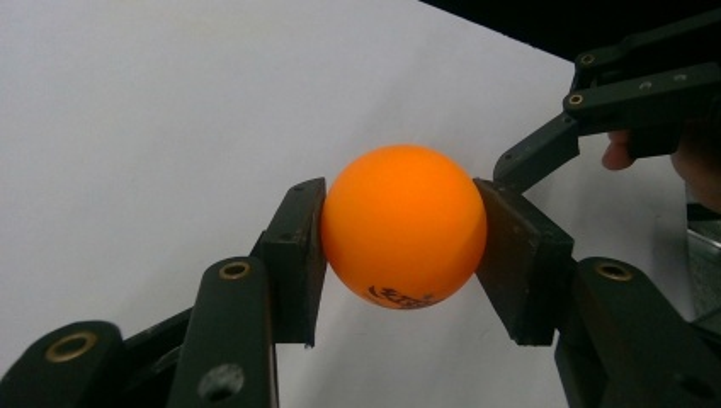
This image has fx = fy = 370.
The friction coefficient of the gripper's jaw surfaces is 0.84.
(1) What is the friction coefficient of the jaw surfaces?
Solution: The friction coefficient of the jaw surfaces is 0.84.
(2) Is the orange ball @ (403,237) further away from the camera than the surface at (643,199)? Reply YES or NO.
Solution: NO.
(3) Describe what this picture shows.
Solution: An orange ball with dark printing on it is held between the two dark jaws of a gripper above a pale surface, with part of a hand visible at the right.
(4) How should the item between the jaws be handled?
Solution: Squeeze it gently and keep the jaws centred on it, so the round ball doesn't get dented or slip out.
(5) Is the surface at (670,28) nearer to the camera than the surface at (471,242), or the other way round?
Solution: The surface at (471,242).
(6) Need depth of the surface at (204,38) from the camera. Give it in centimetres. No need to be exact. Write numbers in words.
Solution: Twenty-four centimetres.
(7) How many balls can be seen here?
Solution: There is one ball.
